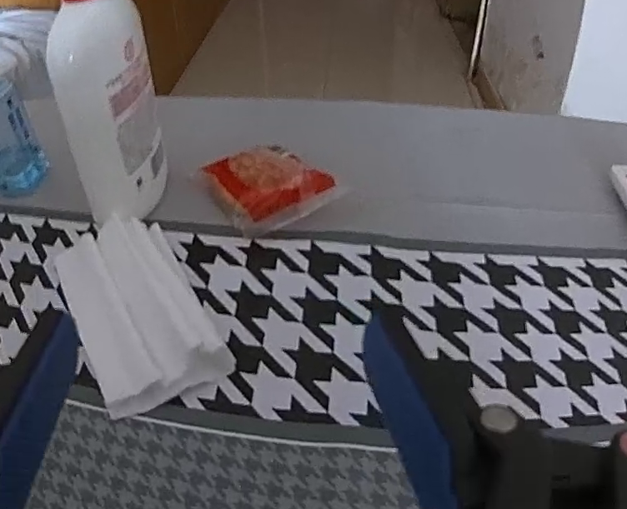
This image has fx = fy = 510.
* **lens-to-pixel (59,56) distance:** 22.3 centimeters
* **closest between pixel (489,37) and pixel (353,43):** pixel (489,37)
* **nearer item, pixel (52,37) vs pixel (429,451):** pixel (429,451)
